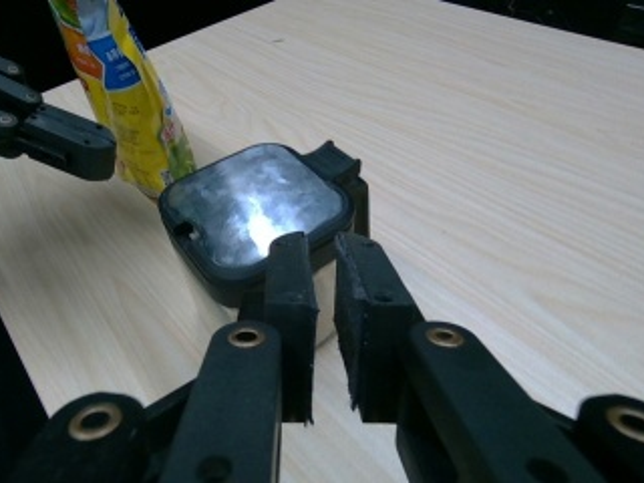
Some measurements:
What's the distance to the surface at x=504, y=292 from the camera position?
=> From where the picture was taken, the surface at x=504, y=292 is about 26.7 cm away.
In terms of distance from the camera, does the surface at x=65, y=278 exceed the surface at x=83, y=153? (Y/N)
=> Y
farther from camera: the surface at x=371, y=51 or the surface at x=455, y=220?
=> Of the surface at x=371, y=51 and the surface at x=455, y=220, the one sitting further away is the surface at x=371, y=51.
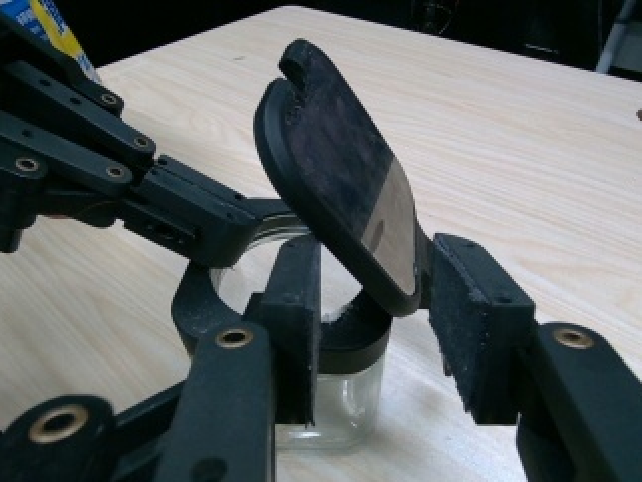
What's the distance to the surface at x=540, y=368 from the camera position?
=> From where the picture was taken, the surface at x=540, y=368 is about 6.5 cm away.
In terms of distance from the camera, does the surface at x=466, y=302 exceed the surface at x=504, y=227? (Y/N)
=> N
farther from camera: the surface at x=606, y=223 or the surface at x=177, y=109?
=> Of the surface at x=606, y=223 and the surface at x=177, y=109, the one sitting further away is the surface at x=177, y=109.
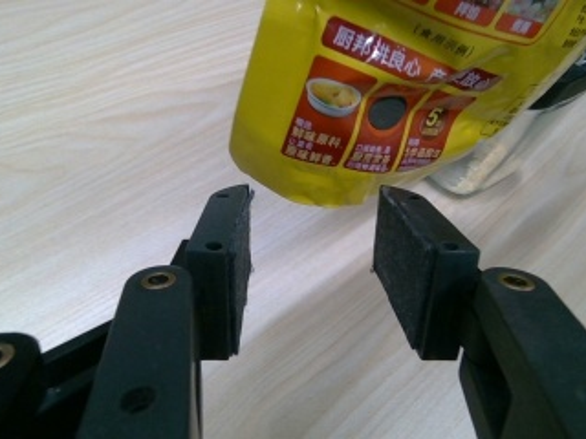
What's the distance to the surface at x=438, y=251 from the camera position?
=> From where the picture was taken, the surface at x=438, y=251 is about 7.5 cm away.
In terms of distance from the camera, does the surface at x=185, y=83 exceed the surface at x=365, y=117? (Y/N)
=> Y
farther from camera: the surface at x=163, y=149 or the surface at x=202, y=64?
=> Of the surface at x=163, y=149 and the surface at x=202, y=64, the one sitting further away is the surface at x=202, y=64.
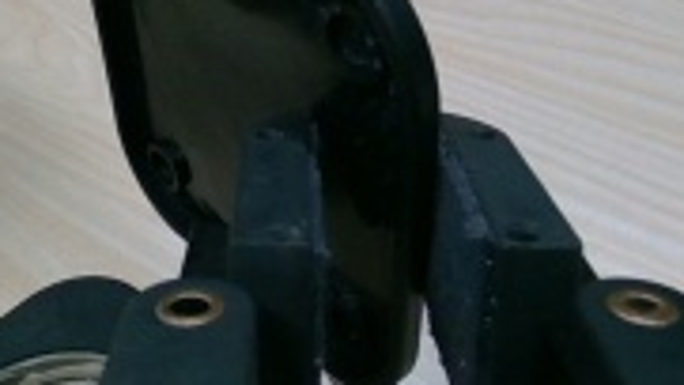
What's the distance to the surface at x=651, y=164 from the camera position?
=> From where the picture was taken, the surface at x=651, y=164 is about 27.1 cm away.
In terms of distance from the camera, does the surface at x=17, y=175 exceed the surface at x=489, y=156? (Y/N)
=> Y
farther from camera: the surface at x=455, y=281 or the surface at x=39, y=20?
=> Of the surface at x=455, y=281 and the surface at x=39, y=20, the one sitting further away is the surface at x=39, y=20.
